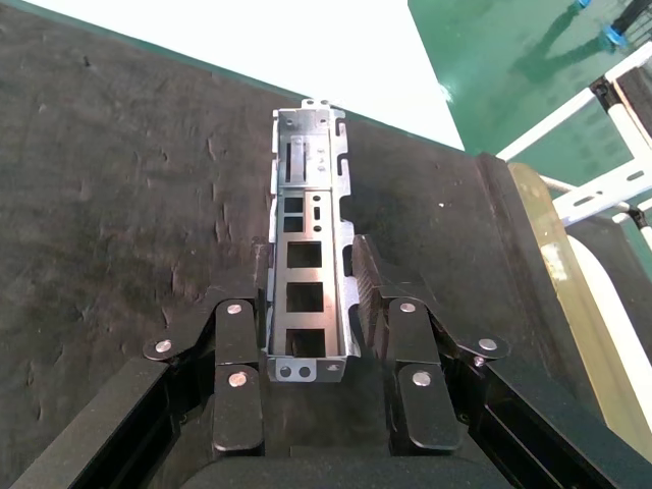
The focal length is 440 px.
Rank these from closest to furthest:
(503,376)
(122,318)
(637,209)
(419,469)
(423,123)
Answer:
(419,469) → (503,376) → (122,318) → (423,123) → (637,209)

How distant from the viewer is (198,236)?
17.3cm

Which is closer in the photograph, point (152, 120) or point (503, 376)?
point (503, 376)

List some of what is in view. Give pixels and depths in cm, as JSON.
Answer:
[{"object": "black container", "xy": [37, 205], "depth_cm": 14.4}]

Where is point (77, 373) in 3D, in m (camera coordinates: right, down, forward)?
(-0.076, 0.039, 0.128)

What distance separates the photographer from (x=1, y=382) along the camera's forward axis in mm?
116

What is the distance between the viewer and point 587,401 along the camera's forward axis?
0.829ft

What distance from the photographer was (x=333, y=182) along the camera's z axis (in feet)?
0.59

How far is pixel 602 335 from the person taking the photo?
285 mm

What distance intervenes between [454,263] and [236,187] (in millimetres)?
131

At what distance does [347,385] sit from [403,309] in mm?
75

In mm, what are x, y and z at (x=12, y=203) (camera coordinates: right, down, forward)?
(-106, -14, 140)

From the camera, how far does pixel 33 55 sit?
16.8cm

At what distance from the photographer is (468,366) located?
0.11 metres

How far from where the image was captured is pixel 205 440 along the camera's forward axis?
0.14m

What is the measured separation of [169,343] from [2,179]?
0.09m

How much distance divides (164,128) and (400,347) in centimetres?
14.1

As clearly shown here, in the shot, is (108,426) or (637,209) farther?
(637,209)
